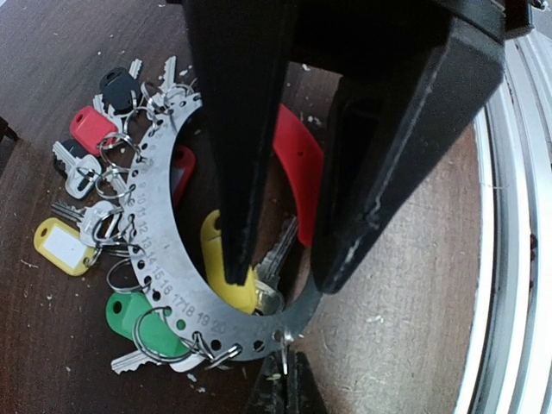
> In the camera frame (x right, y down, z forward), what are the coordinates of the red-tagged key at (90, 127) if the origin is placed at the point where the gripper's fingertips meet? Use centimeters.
(-11.5, -10.4, 4.6)
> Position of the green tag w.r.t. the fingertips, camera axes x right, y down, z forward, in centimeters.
(-7.2, -1.1, 1.8)
